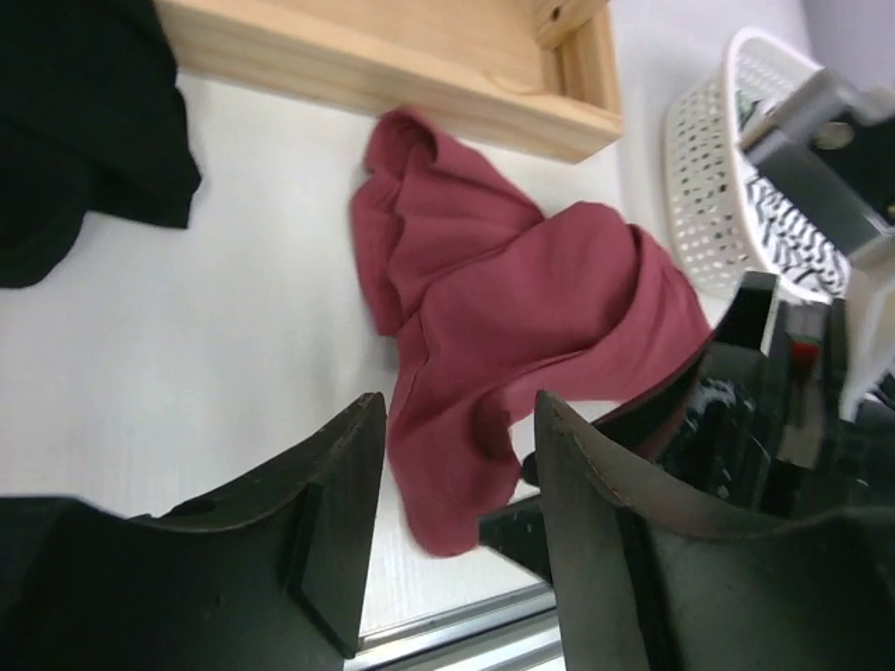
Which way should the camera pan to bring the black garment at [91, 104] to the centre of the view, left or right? Left.
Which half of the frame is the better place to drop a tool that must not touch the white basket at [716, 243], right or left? Left.
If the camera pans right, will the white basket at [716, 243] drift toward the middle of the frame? Yes.
